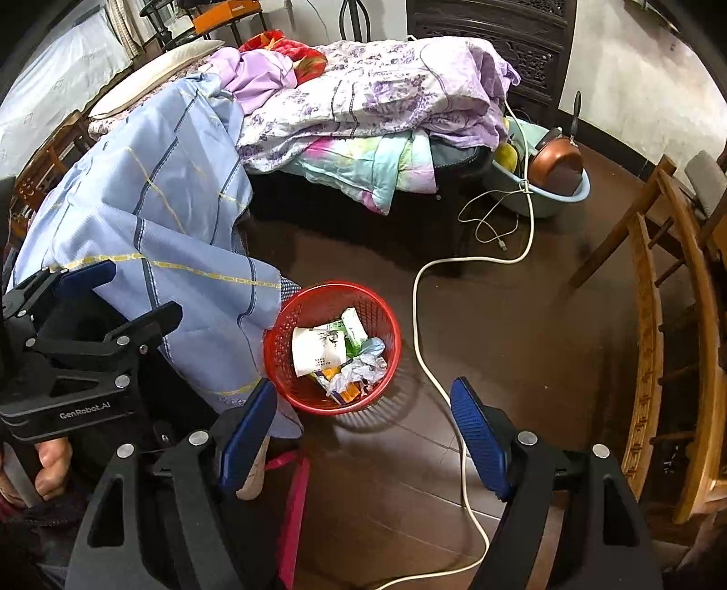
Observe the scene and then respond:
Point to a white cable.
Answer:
[415, 326]

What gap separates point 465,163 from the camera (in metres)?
0.347

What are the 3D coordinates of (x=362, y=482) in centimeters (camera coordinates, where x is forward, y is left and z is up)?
(48.3, 0.5, -34.5)

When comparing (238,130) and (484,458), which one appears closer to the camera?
(484,458)

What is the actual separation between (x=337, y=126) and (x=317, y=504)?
27.96 inches

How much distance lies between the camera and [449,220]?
0.693 m

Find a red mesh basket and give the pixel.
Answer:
(386, 313)

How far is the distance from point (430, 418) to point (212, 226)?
533 millimetres

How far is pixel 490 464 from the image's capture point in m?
0.070

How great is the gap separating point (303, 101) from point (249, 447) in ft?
1.707

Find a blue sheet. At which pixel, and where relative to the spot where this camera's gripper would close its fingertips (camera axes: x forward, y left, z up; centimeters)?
(173, 191), offset (15.7, 25.8, 19.5)

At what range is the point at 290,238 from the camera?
2.400ft

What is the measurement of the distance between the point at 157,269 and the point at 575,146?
866 mm

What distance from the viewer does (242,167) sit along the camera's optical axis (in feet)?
1.537

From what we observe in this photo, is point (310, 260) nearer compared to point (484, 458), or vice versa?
point (484, 458)

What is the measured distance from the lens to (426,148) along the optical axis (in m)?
0.363

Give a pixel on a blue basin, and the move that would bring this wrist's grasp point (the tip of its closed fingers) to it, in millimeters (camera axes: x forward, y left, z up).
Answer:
(543, 195), offset (395, -419, 305)

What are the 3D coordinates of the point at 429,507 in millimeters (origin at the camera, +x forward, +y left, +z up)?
(445, -127, -394)

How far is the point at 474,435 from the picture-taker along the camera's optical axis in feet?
0.292

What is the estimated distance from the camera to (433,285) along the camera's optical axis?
2.047ft

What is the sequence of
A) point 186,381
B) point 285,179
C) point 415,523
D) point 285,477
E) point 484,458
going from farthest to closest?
point 285,179 → point 285,477 → point 415,523 → point 186,381 → point 484,458

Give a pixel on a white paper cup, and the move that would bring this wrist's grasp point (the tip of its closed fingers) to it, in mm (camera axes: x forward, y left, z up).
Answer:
(318, 350), offset (303, 74, -27)
